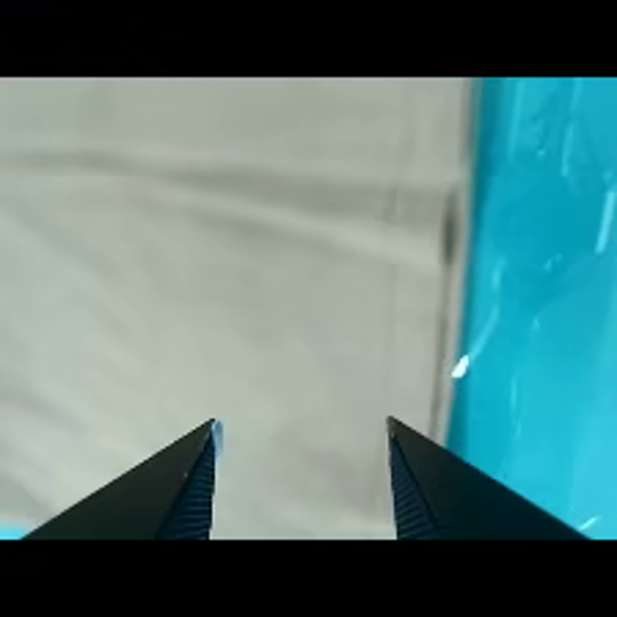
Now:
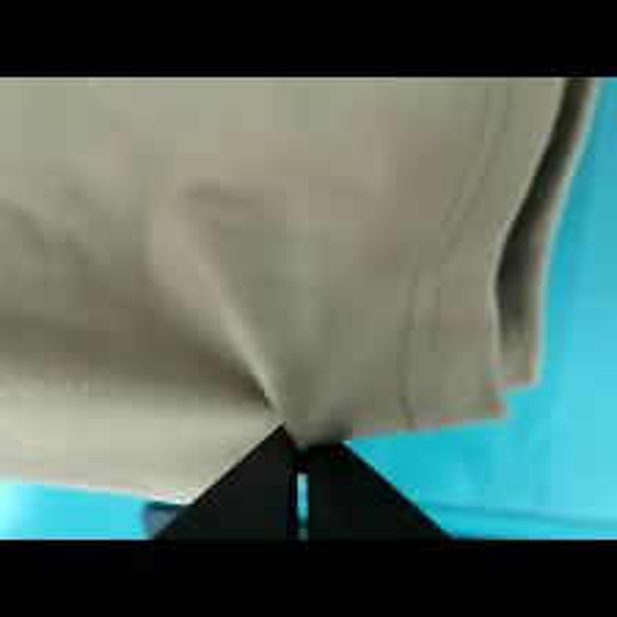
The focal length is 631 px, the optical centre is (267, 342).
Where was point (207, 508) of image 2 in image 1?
on the gripper
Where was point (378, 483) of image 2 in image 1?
on the gripper
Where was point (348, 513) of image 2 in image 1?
on the gripper
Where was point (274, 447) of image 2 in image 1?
on the gripper
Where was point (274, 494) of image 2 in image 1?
on the gripper
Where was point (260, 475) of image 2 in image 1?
on the gripper
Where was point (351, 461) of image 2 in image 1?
on the gripper
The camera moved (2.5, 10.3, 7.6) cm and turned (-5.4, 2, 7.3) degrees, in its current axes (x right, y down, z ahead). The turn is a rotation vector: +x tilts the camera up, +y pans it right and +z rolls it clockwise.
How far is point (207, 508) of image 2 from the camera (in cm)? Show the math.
Match in image 1: it moves with the camera, so can't triangulate
Depth by eye ≈ 11.5 cm
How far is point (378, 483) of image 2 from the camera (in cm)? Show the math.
Match in image 1: it moves with the camera, so can't triangulate
Depth by eye ≈ 12.8 cm
